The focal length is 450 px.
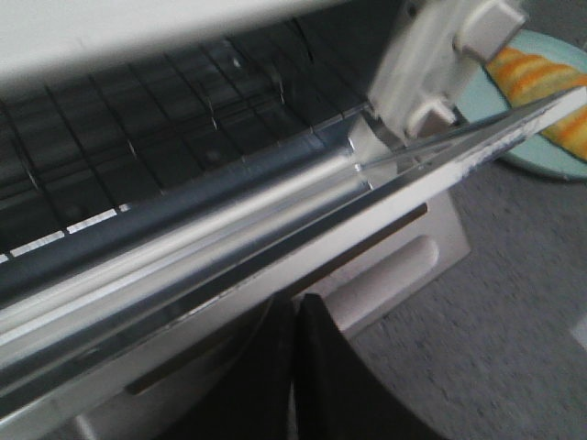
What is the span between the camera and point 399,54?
0.856 ft

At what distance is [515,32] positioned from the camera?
0.810 ft

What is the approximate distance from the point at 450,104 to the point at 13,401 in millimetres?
268

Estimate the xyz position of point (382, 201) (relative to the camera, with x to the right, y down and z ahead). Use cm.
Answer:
(2.9, 0.0, 14.8)

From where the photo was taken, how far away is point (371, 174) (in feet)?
0.888

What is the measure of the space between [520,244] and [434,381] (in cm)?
11.8

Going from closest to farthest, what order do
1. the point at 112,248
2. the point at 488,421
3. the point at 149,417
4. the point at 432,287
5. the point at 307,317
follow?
the point at 307,317
the point at 149,417
the point at 112,248
the point at 488,421
the point at 432,287

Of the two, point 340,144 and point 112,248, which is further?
point 340,144

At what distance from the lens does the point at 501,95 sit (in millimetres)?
380

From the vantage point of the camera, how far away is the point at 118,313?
0.694ft

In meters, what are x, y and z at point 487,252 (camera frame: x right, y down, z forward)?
(0.130, 0.034, 0.305)

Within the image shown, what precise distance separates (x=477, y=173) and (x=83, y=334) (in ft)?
0.909

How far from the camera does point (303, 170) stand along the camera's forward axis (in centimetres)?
26.6

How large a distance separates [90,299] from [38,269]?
28 millimetres

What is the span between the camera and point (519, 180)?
13.40 inches

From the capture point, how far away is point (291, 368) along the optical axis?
3.57 inches

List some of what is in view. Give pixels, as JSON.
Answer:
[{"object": "handle", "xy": [390, 275]}]
